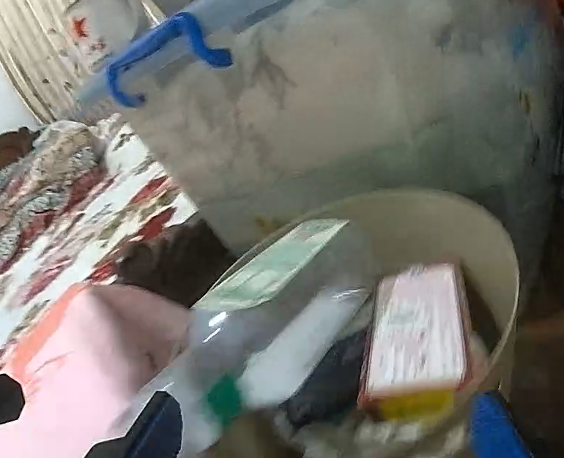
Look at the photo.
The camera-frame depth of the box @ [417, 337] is 0.243 m.
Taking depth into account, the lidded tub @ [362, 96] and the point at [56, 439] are 0.329 m apart.
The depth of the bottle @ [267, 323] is 0.236 m.
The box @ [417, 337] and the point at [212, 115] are 0.274 m apart.
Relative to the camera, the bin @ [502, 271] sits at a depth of 0.225 m.
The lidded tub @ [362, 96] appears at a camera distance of 0.310 m.
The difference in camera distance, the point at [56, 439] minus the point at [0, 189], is -1.534 m.
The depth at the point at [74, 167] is 1.426 m.
